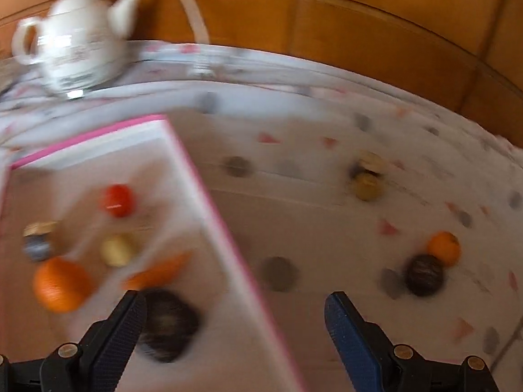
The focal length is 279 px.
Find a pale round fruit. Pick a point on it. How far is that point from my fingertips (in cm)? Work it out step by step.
Where the fingertips would meet: pixel (234, 290), depth ≈ 13.1 cm
Pale round fruit: pixel (119, 249), depth ≈ 18.9 cm
Ahead = object depth − fingertip depth = 18.9 − 13.1 = 5.8 cm
Right of the fingertips ≈ -8.3 cm
Down from the fingertips ≈ -1.2 cm
Straight-line distance = √(ahead² + right² + down²) = √(5.8² + (-8.3)² + (-1.2)²) = 10.2 cm
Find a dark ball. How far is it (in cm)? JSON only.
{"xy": [424, 274], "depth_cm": 20.1}
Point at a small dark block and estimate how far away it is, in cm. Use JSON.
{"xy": [39, 243], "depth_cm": 17.6}
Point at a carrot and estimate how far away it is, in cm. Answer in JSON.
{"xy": [158, 273], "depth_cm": 18.7}
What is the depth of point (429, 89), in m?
0.416
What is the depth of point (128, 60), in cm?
42.4
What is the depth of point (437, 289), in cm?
19.7
